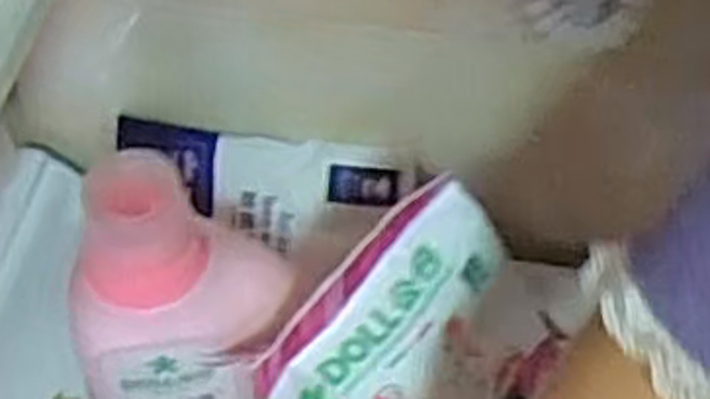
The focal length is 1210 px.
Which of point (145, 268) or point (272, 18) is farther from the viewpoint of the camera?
point (272, 18)

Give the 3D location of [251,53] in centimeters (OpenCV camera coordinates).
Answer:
(-5.9, -8.2, 68.5)

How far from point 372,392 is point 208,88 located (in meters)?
0.23

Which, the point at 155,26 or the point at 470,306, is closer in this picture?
the point at 470,306

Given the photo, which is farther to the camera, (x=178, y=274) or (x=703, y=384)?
(x=178, y=274)

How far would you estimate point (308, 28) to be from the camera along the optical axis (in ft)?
2.15

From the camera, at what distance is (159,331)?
56.0 centimetres

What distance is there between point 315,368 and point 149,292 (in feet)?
0.28

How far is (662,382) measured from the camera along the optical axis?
1.272 feet

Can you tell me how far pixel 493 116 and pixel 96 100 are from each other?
0.24 m

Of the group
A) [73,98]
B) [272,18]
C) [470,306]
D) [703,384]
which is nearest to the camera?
[703,384]

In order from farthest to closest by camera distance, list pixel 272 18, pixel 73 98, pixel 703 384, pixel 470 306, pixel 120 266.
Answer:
pixel 73 98, pixel 272 18, pixel 470 306, pixel 120 266, pixel 703 384

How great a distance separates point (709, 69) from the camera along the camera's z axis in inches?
25.03

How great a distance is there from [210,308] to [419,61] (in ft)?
0.63

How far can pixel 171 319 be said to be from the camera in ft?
1.82

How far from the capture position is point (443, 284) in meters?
0.57

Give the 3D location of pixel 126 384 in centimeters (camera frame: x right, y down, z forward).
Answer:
(-11.1, 9.0, 59.0)

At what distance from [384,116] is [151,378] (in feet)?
0.71

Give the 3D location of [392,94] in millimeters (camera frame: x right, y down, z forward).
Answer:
(21, -60, 694)

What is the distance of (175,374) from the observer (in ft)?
1.94

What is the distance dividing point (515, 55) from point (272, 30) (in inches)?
5.22

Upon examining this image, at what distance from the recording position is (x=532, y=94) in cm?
68.6

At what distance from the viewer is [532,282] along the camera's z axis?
751 mm
